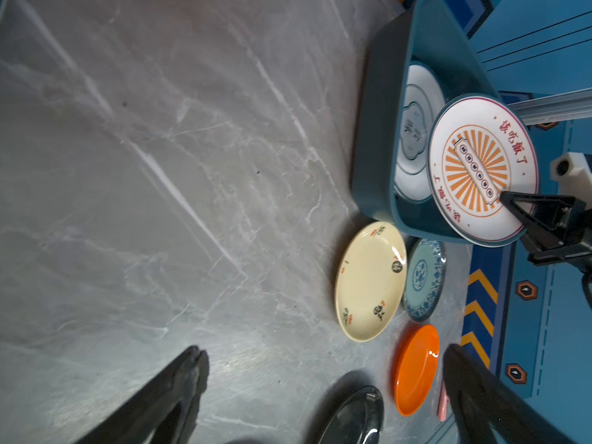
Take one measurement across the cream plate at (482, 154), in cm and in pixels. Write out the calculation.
Real size ≈ 18.3 cm
Opposite edges: (478, 96), (488, 246)
Size in the image = sqrt((488 - 478)^2 + (246 - 96)^2) = 150 px
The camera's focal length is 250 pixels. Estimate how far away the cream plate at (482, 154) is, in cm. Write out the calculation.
Depth = focal length * real size / size in the image = 250 * 18.3 / 150 = 30.5 cm
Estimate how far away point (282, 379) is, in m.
0.267
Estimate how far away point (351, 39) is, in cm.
29.0
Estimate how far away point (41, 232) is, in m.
0.143
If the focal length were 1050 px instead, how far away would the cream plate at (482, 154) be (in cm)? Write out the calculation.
Depth = focal length * real size / size in the image = 1050 * 18.3 / 150 = 128.1 cm
